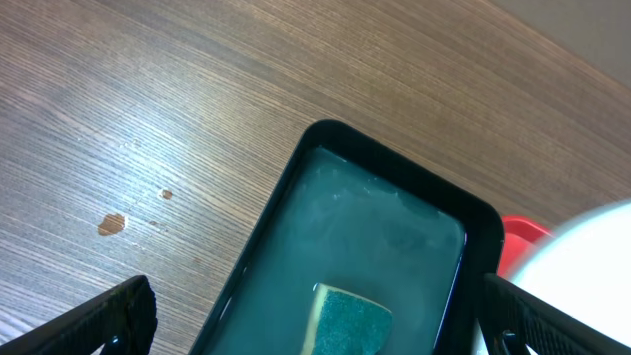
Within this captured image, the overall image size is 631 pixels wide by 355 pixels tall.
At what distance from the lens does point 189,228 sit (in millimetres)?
249

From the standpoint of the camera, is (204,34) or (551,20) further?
(551,20)

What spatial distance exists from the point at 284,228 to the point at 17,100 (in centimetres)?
22.4

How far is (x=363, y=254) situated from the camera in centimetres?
27.3

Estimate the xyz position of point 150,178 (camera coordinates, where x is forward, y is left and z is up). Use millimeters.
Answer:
(252, 128, -1)

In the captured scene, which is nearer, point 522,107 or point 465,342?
point 465,342

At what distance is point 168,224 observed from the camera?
246 mm

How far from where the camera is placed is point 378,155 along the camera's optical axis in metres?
0.270

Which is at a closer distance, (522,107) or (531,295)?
(531,295)

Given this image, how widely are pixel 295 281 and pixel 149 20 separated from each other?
258 millimetres

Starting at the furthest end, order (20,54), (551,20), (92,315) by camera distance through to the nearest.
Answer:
(551,20)
(20,54)
(92,315)

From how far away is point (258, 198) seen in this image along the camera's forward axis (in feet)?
0.876

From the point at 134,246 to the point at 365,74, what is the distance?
0.833 ft

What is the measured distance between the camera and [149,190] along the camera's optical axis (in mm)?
249

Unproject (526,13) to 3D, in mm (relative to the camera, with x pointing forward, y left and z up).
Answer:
(399, -262, 204)

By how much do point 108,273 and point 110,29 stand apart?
20.2 cm

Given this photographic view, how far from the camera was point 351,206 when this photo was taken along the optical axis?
0.281 m

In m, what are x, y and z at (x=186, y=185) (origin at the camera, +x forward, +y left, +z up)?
(0.256, 0.102, -0.006)

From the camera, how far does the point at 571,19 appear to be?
0.416m

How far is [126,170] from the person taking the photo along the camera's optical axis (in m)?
0.249

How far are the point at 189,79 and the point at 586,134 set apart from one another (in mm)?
436

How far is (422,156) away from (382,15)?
0.530 ft

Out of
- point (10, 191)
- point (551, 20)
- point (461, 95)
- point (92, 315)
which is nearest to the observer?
point (92, 315)
